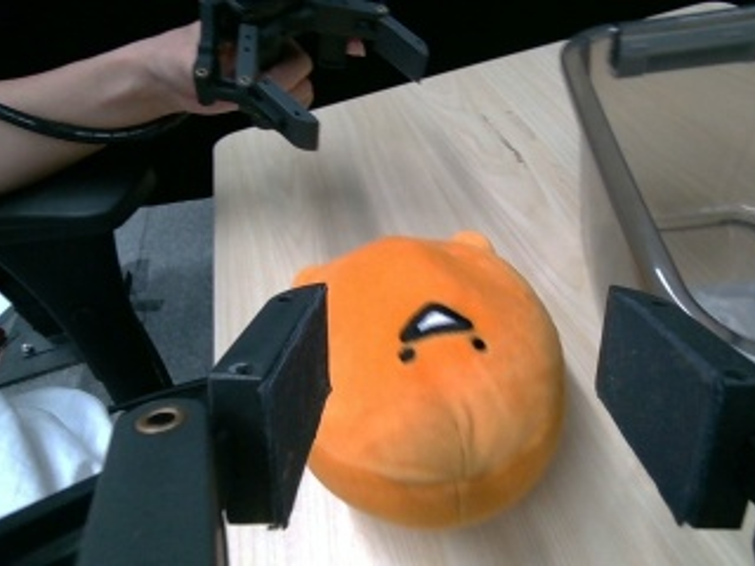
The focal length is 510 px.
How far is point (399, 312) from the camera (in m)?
0.20
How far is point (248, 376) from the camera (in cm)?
6.9
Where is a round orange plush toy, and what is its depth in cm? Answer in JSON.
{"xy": [435, 449], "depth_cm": 17.5}
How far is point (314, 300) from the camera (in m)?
0.10
